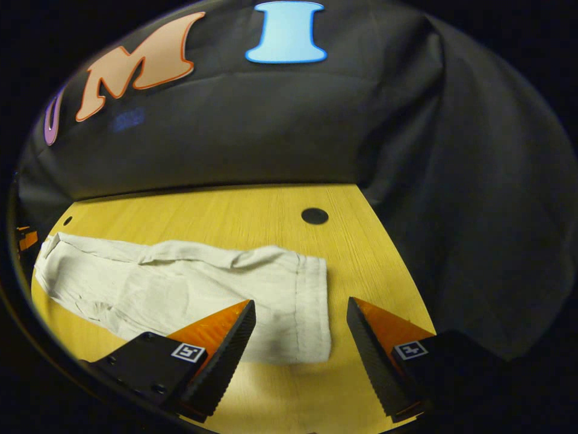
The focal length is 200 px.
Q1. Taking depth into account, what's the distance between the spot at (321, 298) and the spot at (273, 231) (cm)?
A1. 18.1 cm

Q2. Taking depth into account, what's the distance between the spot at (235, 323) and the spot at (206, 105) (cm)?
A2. 43.6 cm

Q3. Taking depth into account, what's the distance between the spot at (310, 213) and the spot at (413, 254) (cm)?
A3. 36.3 cm

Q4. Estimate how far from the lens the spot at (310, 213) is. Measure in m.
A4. 0.400 m

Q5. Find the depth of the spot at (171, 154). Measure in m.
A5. 0.382 m

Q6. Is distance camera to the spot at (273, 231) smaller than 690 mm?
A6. yes

